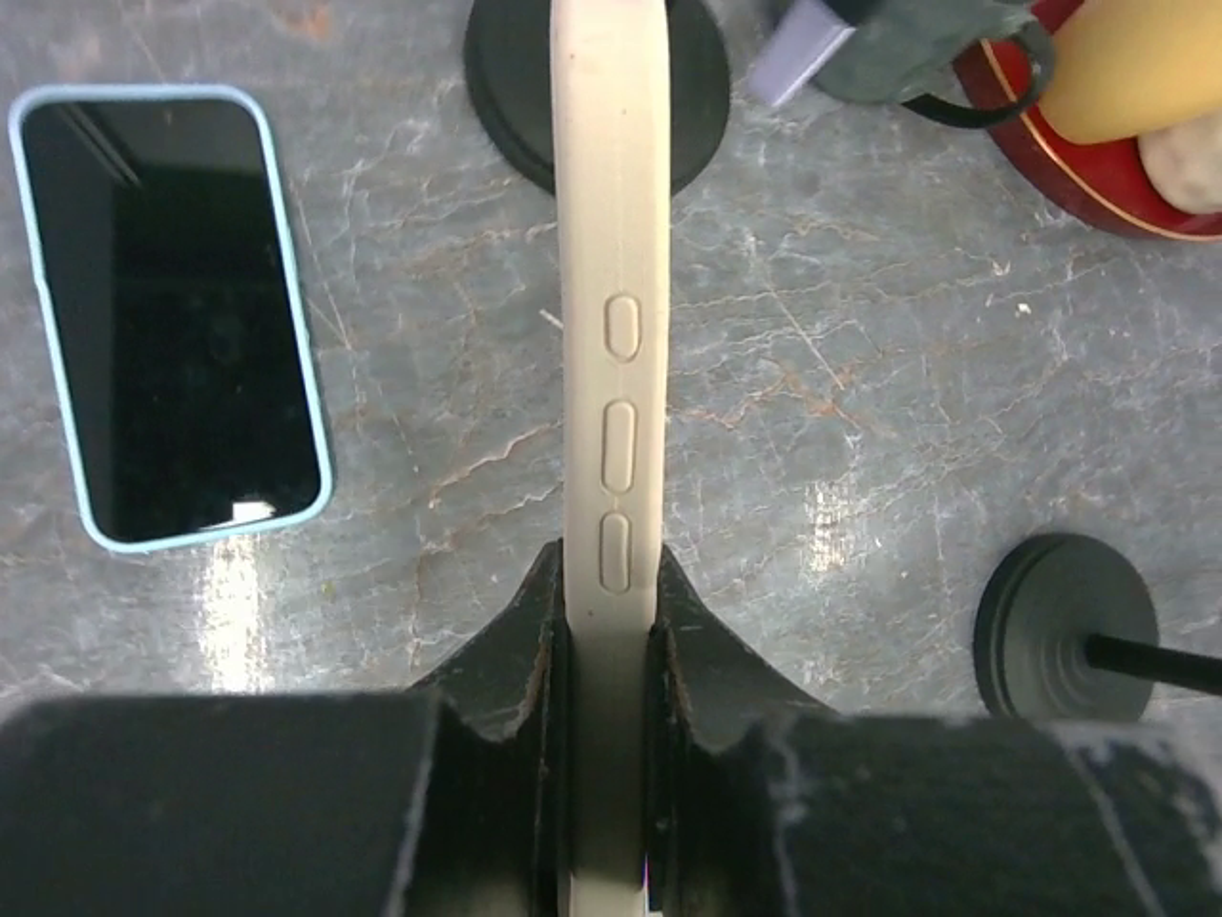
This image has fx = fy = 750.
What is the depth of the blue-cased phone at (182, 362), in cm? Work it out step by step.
Physical size: about 15.2 cm
Edge pixels: (130, 84), (216, 538)
Size in the image = sqrt((216 - 130)^2 + (538 - 84)^2) = 462 px
Depth = focal length * physical size / size in the image = 750 * 15.2 / 462 = 24.7 cm
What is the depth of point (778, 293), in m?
0.34
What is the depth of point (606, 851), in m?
0.10
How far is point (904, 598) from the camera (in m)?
0.35
